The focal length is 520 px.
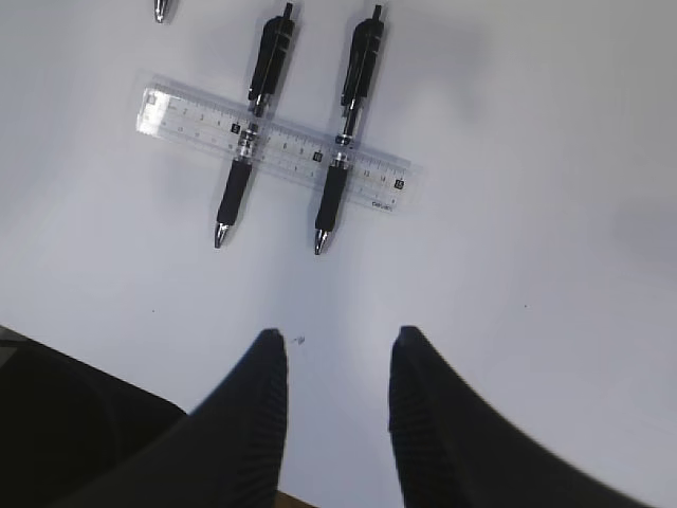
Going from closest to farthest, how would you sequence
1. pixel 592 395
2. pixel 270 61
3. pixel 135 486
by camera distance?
pixel 135 486 → pixel 270 61 → pixel 592 395

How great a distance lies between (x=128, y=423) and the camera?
33.7cm

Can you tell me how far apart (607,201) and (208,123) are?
239 millimetres

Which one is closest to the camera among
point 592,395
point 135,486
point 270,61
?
point 135,486

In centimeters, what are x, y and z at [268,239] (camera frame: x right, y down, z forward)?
(-4.5, 0.4, 31.9)

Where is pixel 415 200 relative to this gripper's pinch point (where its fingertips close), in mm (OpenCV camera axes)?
(46, -45, 193)

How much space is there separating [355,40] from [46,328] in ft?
0.857

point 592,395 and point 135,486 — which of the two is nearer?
point 135,486

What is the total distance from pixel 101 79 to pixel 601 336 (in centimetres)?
33.8

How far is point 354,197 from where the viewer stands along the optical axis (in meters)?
0.309

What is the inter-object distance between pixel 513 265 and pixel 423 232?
58 mm

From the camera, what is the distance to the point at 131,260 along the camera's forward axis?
324 mm

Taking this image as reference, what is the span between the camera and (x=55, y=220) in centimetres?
32.2

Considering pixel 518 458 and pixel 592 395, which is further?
pixel 592 395

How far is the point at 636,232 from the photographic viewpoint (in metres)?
0.311

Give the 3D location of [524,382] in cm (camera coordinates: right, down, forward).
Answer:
(11.4, 9.3, 32.5)

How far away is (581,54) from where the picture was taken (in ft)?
0.982

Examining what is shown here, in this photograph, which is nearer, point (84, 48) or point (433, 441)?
point (433, 441)

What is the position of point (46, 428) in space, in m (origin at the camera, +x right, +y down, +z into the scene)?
(-0.192, 0.127, 0.341)

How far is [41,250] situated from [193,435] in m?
0.299

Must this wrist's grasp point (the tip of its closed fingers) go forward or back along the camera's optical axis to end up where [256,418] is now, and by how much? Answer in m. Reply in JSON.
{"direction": "back", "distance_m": 0.039}

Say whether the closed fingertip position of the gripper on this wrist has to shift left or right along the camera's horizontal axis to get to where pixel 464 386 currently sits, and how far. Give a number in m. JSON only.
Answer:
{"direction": "right", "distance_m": 0.022}

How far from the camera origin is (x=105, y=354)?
332mm

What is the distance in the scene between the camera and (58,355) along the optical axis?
1.104 ft

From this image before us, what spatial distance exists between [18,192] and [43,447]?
0.545ft

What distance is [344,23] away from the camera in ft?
0.991

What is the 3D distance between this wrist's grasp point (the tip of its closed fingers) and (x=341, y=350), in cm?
21.2
